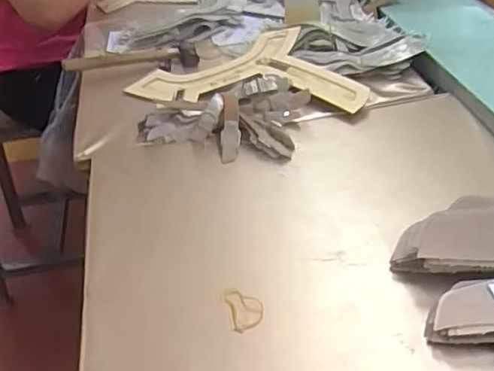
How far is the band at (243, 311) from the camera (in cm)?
55.7
